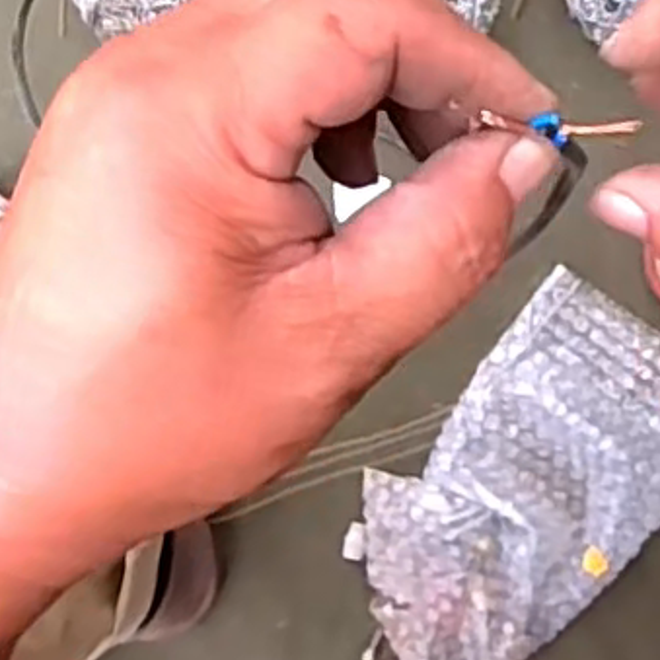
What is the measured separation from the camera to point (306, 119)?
0.19 m

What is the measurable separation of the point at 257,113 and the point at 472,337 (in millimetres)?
541

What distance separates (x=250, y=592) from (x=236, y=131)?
0.60 m

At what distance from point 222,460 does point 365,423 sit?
1.774 ft

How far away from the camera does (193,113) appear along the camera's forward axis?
7.11 inches

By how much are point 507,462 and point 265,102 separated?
0.54 meters

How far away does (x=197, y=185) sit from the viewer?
18.1cm

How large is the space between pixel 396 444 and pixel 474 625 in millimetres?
117

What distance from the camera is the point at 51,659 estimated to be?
1.785 feet

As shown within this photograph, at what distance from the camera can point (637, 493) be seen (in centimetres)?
66.9

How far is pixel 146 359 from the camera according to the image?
0.19 meters

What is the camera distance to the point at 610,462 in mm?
667

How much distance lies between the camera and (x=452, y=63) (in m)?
0.20

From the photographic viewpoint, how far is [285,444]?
20.3cm

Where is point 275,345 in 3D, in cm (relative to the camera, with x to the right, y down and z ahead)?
(-0.9, 0.2, 19.1)

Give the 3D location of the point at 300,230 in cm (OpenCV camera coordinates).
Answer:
(-0.5, -1.8, 19.6)

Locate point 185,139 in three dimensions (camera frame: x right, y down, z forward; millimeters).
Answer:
(-23, -31, 180)

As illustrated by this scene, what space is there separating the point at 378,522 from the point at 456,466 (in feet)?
0.20
